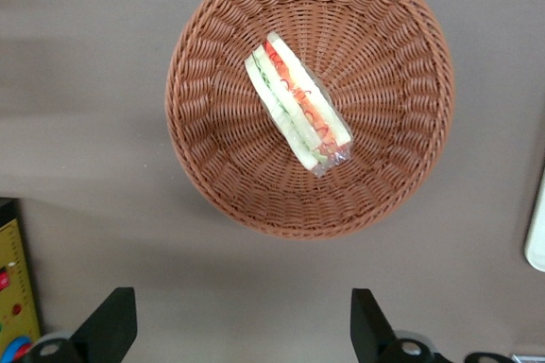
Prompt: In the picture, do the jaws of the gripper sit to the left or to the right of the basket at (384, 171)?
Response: Left

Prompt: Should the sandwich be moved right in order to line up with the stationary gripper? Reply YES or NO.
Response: NO

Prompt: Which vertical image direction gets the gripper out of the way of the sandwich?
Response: Down

